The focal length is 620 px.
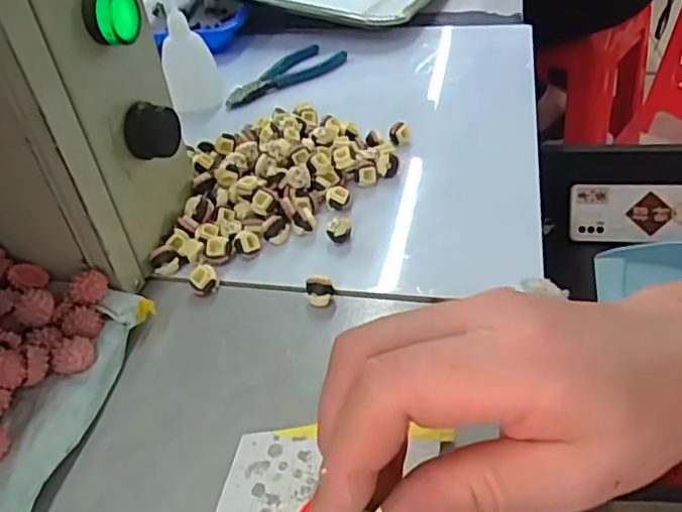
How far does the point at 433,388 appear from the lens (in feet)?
0.52

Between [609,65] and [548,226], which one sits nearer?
[548,226]

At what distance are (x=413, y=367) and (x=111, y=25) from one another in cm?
23.2

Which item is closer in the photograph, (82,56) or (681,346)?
(681,346)

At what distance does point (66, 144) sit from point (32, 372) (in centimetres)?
10.9

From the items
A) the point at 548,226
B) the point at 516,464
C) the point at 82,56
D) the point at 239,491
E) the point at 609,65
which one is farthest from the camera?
the point at 609,65

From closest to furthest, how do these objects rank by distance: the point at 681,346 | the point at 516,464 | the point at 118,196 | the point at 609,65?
the point at 516,464
the point at 681,346
the point at 118,196
the point at 609,65

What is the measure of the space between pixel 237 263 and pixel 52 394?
0.409 ft

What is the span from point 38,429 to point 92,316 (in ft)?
0.21

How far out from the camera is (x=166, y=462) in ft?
0.91

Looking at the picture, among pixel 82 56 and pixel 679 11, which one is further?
pixel 679 11

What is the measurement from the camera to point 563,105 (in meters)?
1.55

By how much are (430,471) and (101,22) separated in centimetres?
25.2

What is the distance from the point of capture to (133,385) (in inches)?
12.37

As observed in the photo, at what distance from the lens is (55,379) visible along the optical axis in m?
0.30

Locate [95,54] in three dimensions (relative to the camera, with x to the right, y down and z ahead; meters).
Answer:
(-0.123, -0.100, 0.308)

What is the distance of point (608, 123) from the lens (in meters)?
1.68

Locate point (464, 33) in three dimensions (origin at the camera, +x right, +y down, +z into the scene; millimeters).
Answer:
(120, -217, 602)

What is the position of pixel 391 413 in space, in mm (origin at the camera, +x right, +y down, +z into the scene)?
(13, 41, 160)

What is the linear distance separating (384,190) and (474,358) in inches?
10.69

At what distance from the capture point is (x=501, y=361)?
0.527 feet

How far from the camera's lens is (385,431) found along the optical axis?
16.1cm

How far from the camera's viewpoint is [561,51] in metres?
1.33
